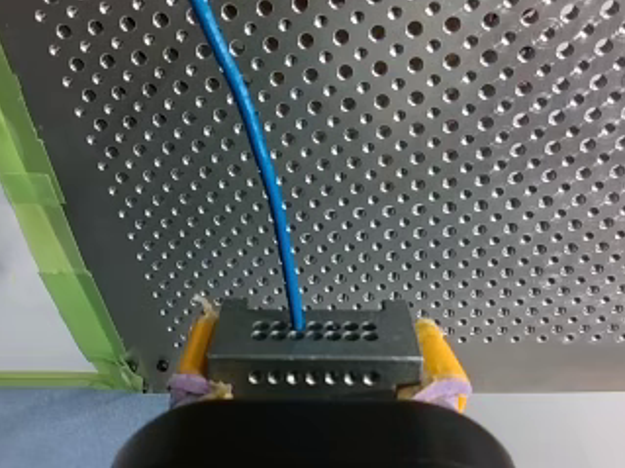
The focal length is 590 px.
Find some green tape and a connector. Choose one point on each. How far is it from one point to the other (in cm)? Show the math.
Green tape: pixel (8, 165), depth ≈ 41.1 cm
Connector: pixel (312, 361), depth ≈ 11.2 cm
Difference in the image plane ≈ 22.3 cm
Depth difference = 41.1 - 11.2 = 29.9 cm
Total distance = √(difference in the image plane² + depth difference²) = √(22.3² + 29.9²) = 37.3 cm
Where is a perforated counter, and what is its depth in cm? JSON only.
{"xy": [526, 145], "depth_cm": 36.1}
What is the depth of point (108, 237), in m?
0.444
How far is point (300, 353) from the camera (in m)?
0.112
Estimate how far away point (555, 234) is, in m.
0.400
